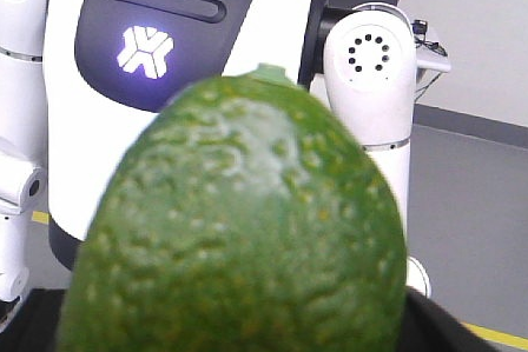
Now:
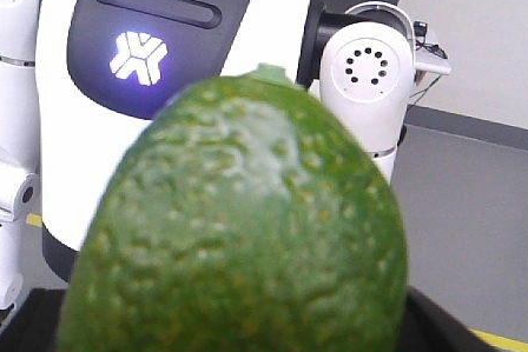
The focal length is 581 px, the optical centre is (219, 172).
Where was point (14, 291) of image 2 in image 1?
[20, 283]
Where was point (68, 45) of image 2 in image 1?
[77, 39]
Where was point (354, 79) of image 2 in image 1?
[357, 68]
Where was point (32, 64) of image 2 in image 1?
[40, 59]
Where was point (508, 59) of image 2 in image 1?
[508, 57]
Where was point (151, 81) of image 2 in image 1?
[157, 74]
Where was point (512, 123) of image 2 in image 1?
[512, 121]
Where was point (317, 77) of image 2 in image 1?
[320, 70]
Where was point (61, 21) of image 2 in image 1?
[70, 17]
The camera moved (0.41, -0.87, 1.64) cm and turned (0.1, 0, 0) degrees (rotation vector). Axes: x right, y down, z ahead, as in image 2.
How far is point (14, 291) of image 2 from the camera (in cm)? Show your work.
Same point in image 1: (20, 283)
Lens distortion: small
With the camera's turn undone = (20, 283) rotated by (-0.1, 0, 0) degrees = (20, 284)
Disparity in y = 284 − 291 = -7 px, too small to triangulate
Estimated depth ≈ 94.3 cm
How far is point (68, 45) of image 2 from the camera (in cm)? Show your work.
Same point in image 1: (77, 39)
Lens distortion: small
With the camera's turn undone = (77, 39) rotated by (-0.1, 0, 0) degrees = (77, 40)
Disparity in x = 77 − 68 = 9 px, too small to triangulate
Estimated depth ≈ 60.1 cm
